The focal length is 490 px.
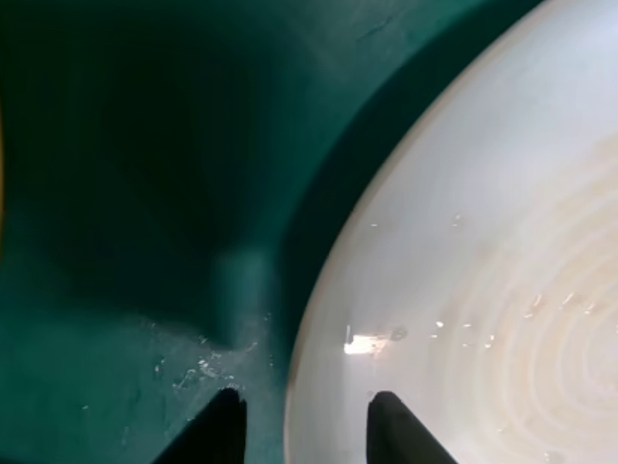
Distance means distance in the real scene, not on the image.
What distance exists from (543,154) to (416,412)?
63mm

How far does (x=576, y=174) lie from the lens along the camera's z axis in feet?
0.306

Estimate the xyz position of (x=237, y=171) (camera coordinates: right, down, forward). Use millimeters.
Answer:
(-14, -12, 94)

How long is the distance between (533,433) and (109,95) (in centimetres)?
12.4

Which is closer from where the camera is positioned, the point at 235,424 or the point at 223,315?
the point at 235,424

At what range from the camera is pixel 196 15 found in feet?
0.273

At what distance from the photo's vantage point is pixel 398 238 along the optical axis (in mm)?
94

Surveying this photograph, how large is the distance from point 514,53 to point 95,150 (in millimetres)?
76

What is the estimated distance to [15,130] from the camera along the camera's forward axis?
86mm

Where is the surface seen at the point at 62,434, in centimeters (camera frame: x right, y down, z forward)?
(-5.7, 4.7, 11.1)

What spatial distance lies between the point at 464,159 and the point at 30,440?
4.47 inches

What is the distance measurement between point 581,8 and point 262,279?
0.076 metres

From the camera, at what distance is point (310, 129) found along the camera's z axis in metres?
0.091

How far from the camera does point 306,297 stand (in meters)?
0.102

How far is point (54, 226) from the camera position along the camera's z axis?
93 mm

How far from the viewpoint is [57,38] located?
0.081 metres

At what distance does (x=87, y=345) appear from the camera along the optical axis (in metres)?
0.104

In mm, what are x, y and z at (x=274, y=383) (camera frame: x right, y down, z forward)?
(-8, 36, 113)

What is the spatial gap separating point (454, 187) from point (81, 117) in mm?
69
